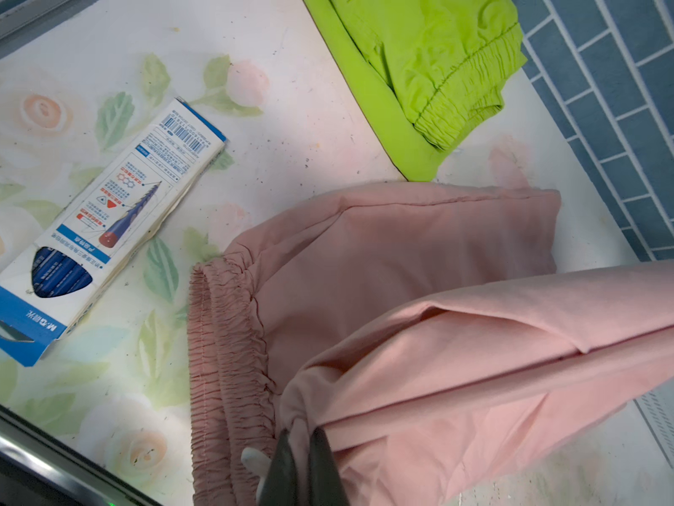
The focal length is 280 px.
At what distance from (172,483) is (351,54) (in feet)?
1.317

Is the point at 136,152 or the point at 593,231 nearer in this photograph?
the point at 136,152

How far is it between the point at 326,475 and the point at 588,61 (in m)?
0.653

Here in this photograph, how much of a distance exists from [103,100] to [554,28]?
23.71 inches

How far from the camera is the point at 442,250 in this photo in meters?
0.366

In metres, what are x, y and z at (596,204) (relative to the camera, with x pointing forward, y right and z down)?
(0.594, 0.469, -0.080)

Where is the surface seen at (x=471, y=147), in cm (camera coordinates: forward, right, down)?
(42.5, 18.0, -13.2)

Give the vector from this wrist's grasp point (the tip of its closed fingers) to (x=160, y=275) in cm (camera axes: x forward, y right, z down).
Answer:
(11.4, -12.4, -4.1)

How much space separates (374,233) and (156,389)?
24.2 centimetres

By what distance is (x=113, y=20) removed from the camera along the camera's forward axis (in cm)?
21.6

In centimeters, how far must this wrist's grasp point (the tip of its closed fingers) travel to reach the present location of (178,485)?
17.8

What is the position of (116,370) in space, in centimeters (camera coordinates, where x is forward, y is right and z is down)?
(17.9, -15.7, 7.8)

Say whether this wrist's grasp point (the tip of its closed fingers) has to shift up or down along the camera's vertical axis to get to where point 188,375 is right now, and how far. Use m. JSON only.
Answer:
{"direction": "down", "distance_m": 0.031}

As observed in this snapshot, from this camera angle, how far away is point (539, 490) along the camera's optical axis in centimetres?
40.8

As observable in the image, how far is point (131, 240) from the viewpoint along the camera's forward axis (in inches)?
7.27

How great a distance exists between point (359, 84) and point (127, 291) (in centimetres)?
29.6

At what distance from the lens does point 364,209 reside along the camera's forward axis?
1.021 feet

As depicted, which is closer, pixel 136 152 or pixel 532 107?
pixel 136 152

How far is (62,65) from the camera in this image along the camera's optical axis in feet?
0.635

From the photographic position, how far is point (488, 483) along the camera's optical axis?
1.166 feet

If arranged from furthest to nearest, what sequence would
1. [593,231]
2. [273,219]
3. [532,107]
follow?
[593,231] → [532,107] → [273,219]

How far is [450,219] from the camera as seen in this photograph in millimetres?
384

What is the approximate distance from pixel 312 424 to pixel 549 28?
625mm

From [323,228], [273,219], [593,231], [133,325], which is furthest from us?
[593,231]

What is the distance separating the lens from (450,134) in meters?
0.348

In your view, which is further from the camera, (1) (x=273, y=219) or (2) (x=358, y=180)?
(2) (x=358, y=180)

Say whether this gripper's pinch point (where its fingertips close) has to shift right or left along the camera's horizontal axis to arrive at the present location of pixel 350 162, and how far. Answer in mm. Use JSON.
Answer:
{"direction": "right", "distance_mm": 25}
